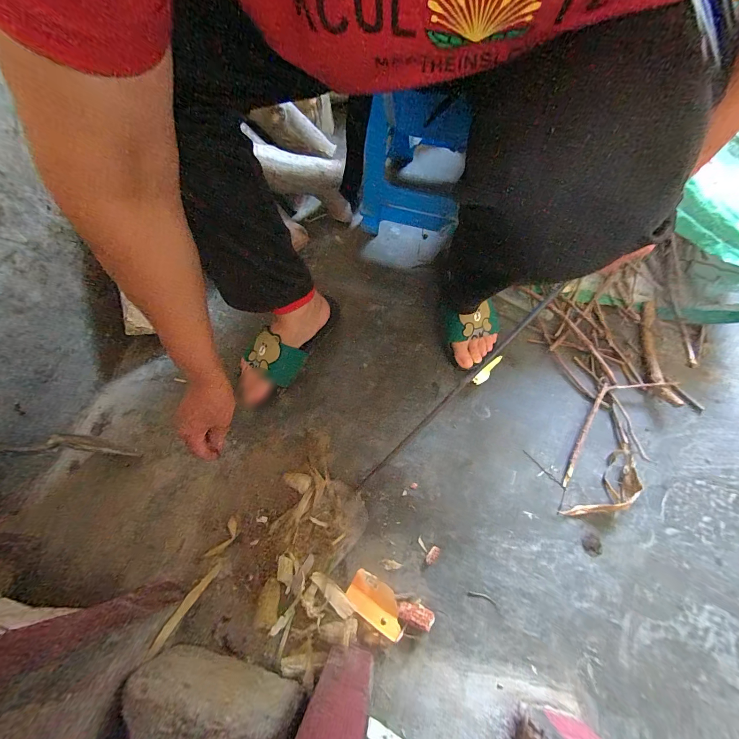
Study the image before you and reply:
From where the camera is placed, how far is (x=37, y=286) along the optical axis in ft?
1.514

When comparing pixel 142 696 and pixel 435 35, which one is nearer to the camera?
pixel 435 35

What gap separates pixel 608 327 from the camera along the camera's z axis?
587 millimetres

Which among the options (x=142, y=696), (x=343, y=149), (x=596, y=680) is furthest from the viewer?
(x=343, y=149)

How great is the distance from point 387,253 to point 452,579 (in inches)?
23.68

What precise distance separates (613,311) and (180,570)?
2.726 ft

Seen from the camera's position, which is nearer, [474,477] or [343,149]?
[474,477]

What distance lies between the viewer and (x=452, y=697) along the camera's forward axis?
40.4cm

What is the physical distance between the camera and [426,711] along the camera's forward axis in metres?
0.397

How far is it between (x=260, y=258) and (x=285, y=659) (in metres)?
0.517

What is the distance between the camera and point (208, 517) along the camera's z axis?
492 millimetres

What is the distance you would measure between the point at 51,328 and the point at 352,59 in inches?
22.07

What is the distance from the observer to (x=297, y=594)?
447mm

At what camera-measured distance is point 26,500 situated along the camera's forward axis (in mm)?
486

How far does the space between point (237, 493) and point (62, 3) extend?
1.672 ft

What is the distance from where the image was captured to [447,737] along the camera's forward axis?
0.387 m

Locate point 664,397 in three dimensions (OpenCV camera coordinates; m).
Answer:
(0.477, 0.046, 0.529)

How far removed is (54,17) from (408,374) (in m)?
0.514

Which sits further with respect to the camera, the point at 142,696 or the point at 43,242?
the point at 43,242

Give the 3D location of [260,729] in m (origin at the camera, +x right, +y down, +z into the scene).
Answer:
(-0.107, 0.355, 0.322)

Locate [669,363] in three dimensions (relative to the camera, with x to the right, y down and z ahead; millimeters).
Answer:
(511, -11, 557)

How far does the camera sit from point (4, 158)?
0.399m

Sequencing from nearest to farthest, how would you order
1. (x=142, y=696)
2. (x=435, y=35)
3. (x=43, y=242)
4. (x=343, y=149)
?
(x=435, y=35)
(x=142, y=696)
(x=43, y=242)
(x=343, y=149)
